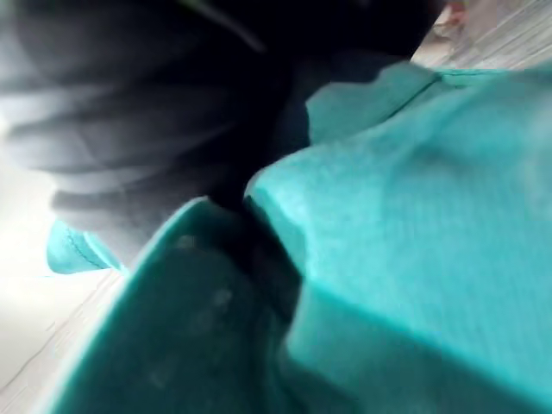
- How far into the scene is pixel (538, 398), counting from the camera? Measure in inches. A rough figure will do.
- Around 1 inch.
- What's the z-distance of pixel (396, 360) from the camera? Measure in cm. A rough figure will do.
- Around 3 centimetres.
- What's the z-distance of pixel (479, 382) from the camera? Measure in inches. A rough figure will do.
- Around 1 inch.
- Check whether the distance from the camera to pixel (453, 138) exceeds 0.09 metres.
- No.
